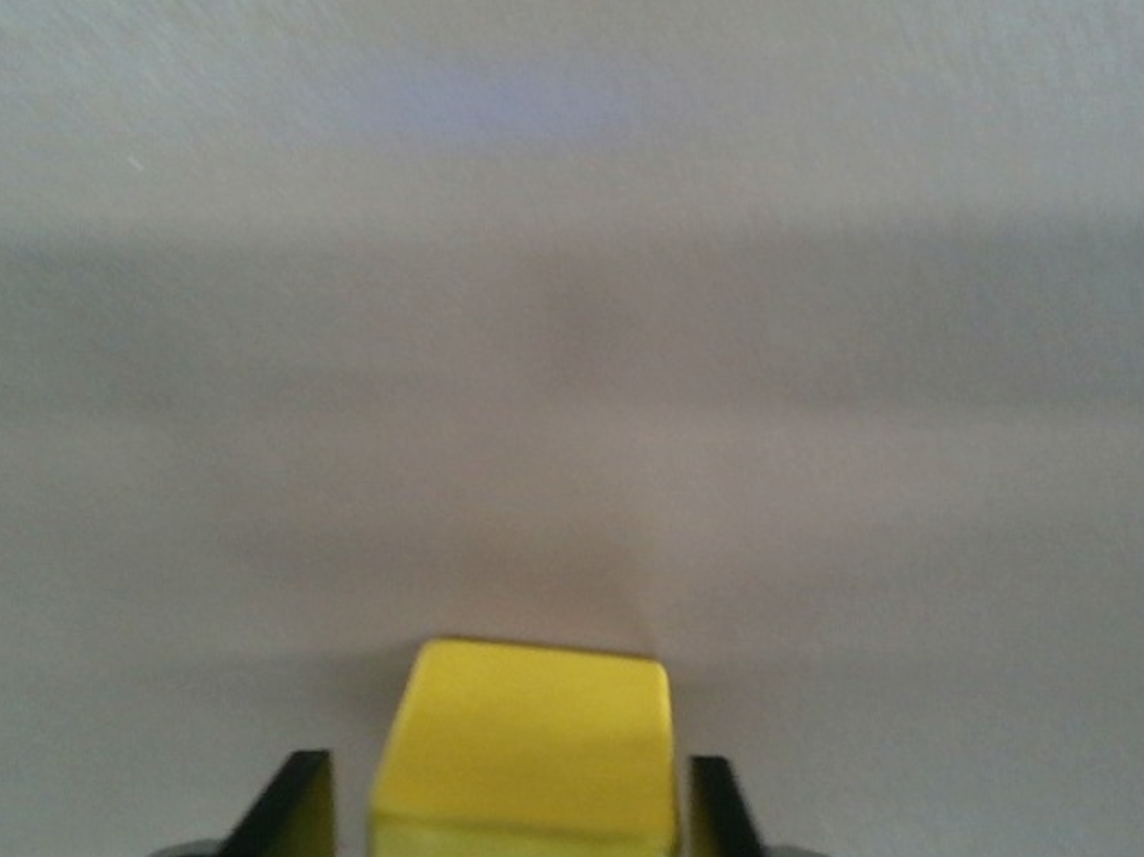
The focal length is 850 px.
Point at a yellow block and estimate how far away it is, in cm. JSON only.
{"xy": [525, 811], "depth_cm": 13.0}
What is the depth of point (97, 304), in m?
0.152
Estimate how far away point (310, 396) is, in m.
0.157
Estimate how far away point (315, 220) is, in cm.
14.5
